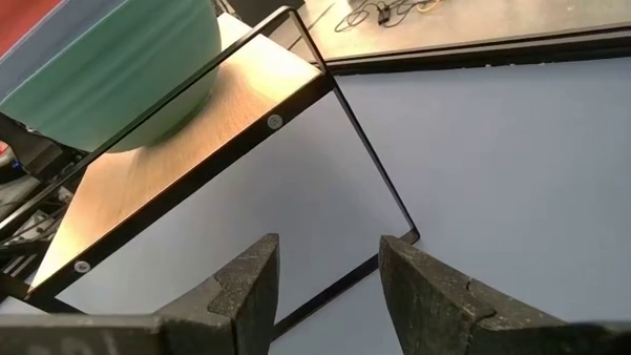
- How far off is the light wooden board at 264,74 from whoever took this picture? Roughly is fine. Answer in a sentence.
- The estimated depth of the light wooden board at 264,74 from the camera is 22 cm.
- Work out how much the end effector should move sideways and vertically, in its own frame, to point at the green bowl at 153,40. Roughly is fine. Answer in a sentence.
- The sideways and vertical offset from the gripper's axis to the green bowl at 153,40 is 9 cm to the left and 7 cm up.
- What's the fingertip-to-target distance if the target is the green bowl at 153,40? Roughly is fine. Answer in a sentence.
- The green bowl lies roughly 15 cm from the fingertips.
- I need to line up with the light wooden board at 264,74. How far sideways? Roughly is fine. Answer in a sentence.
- The sideways correction needed to align the end effector with the light wooden board at 264,74 is 4 cm to the left.
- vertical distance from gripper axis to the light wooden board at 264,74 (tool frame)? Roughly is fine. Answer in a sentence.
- In the gripper frame, the vertical correction needed to align with the light wooden board at 264,74 is 5 cm up.
